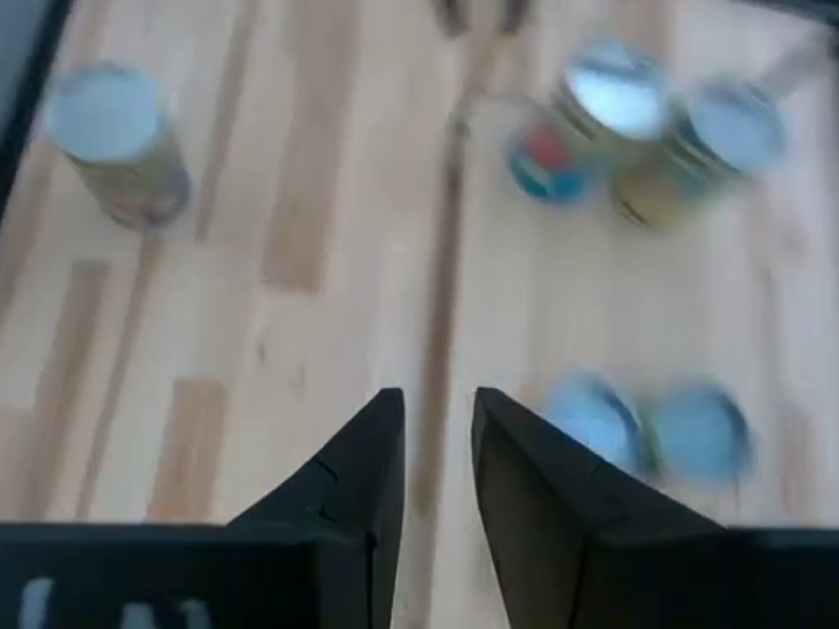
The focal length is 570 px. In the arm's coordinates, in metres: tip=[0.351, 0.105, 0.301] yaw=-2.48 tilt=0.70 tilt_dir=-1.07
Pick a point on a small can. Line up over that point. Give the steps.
Small can: at (586, 133)
Spot straight below the gripper: (342, 486)
Offset right in the image ≈ 0.139 m
Offset up in the image ≈ 0.208 m
Image right, in the arm's axes = (cos(yaw), sin(yaw)) = (cos(-2.48), sin(-2.48)) = (-0.789, -0.614)
Image up, in the arm's axes = (-sin(yaw), cos(yaw)) = (0.614, -0.789)
Move = offset right × image right + offset up × image up = 0.139 × (-0.789, -0.614) + 0.208 × (0.614, -0.789) = (0.018, -0.249) m
Goal = tip + move = (0.351, 0.105) + (0.018, -0.249) = (0.369, -0.144) m
Distance to move = √(0.018² + (-0.249)²) = 0.250 m
Lined up before the move (within 0.02 m)? 0.250 ≥ 0.02, so no
